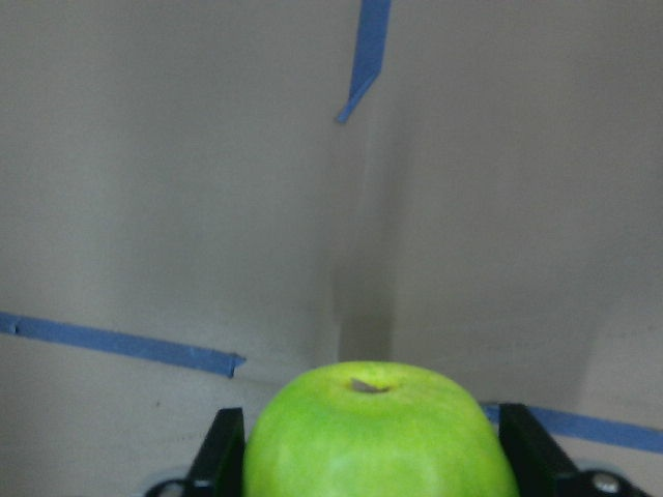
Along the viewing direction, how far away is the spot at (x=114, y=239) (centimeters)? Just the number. 19.4
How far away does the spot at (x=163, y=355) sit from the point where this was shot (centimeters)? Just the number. 20.1
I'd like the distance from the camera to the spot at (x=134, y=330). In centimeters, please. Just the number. 20.0
